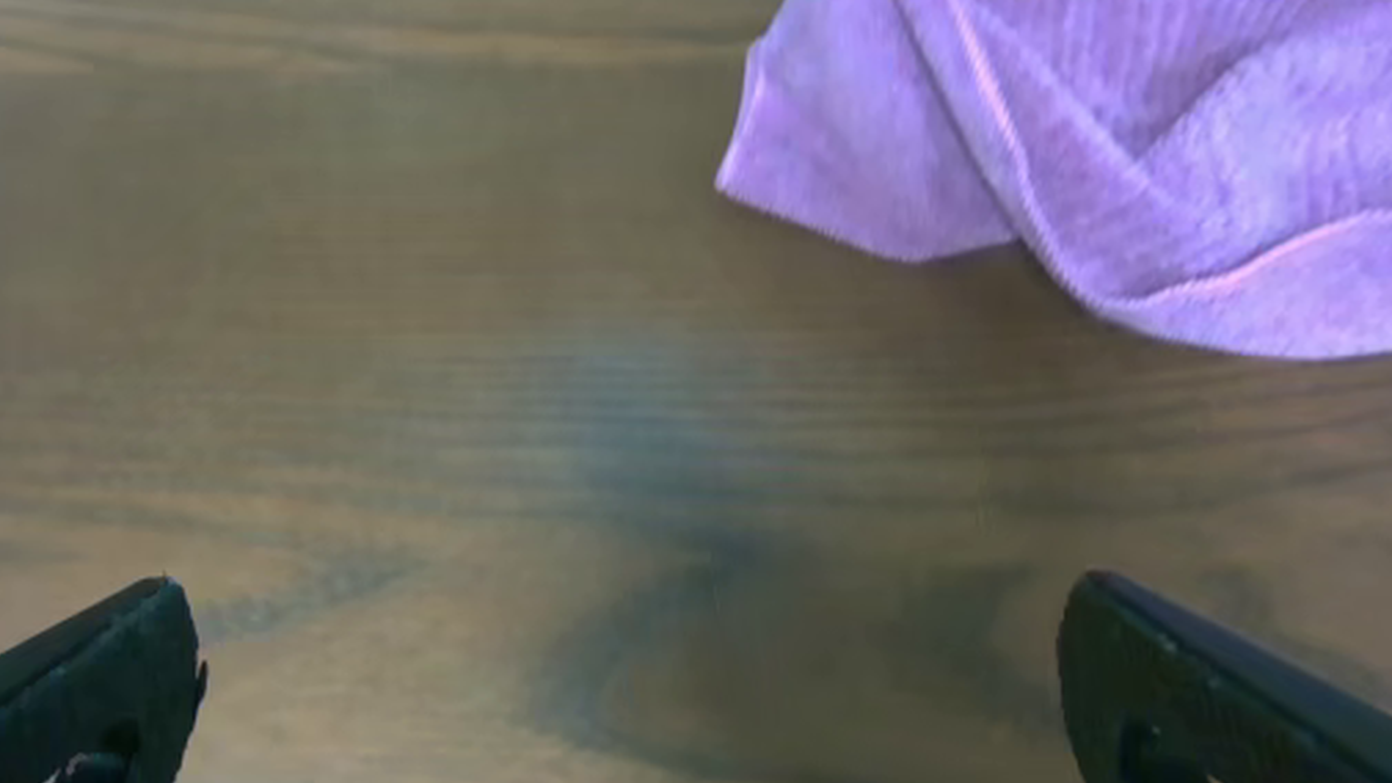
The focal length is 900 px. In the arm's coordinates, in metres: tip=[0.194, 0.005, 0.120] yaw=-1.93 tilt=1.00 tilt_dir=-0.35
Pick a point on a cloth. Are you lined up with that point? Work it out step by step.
Cloth: at (1178, 169)
Going straight down, the gripper lands at: (625, 778)
Error right in the picture ≈ 0.154 m
Error up in the picture ≈ 0.148 m
Picture right, in the arm's axes = (cos(yaw), sin(yaw)) = (cos(-1.93), sin(-1.93)) = (-0.352, -0.936)
Picture up, in the arm's axes = (-sin(yaw), cos(yaw)) = (0.936, -0.352)
Move = error right × picture right + error up × picture up = 0.154 × (-0.352, -0.936) + 0.148 × (0.936, -0.352) = (0.084, -0.196) m
New position = tip + move = (0.194, 0.005) + (0.084, -0.196) = (0.278, -0.191) m
Length of the move = √(0.084² + (-0.196)²) = 0.213 m
Lined up (within 0.02 m)? 0.213 ≥ 0.02, so no
